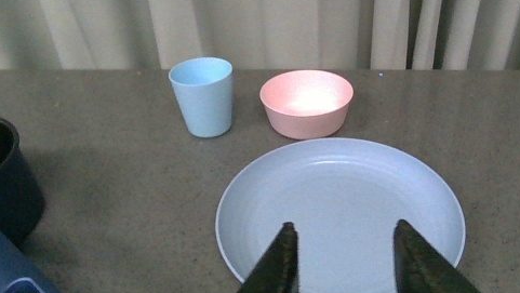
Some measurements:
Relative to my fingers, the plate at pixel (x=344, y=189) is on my right.
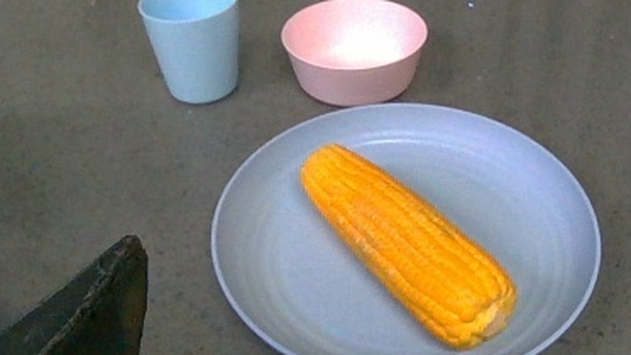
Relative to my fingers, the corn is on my right.
